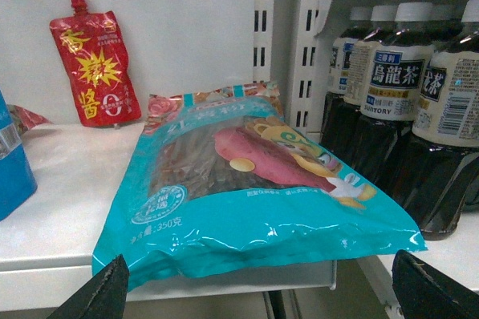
Prompt: distance from fingertips to the teal snack packet near 225,191 in inches? Roughly is fine. Tell me briefly.
Response: Straight-line range from the fingertips to the teal snack packet near 225,191: 5 inches.

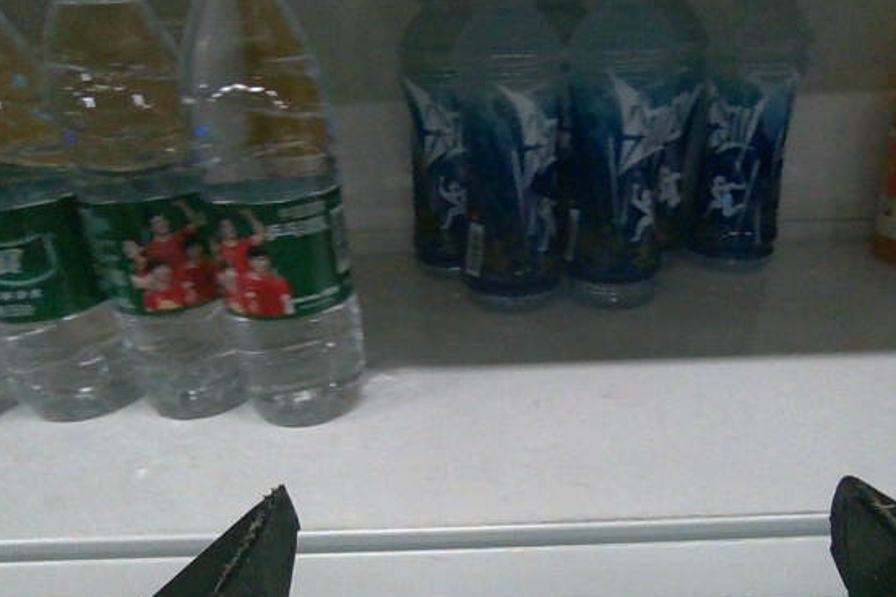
Prompt: distance from fingertips to the bottle near 252,83 in inches? Roughly is fine. Tell me briefly.
Response: Straight-line range from the fingertips to the bottle near 252,83: 9 inches.

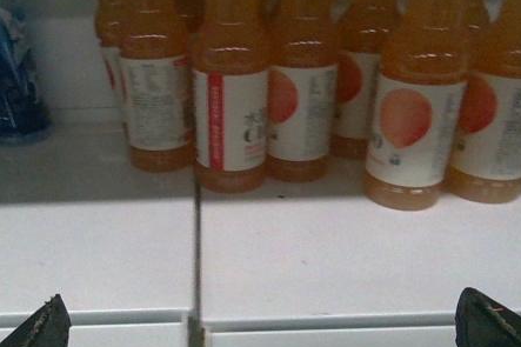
Prompt: distance from fingertips to the bottle near 518,54 in inches? Roughly is fine. Tell me briefly.
Response: Straight-line range from the fingertips to the bottle near 518,54: 14 inches.

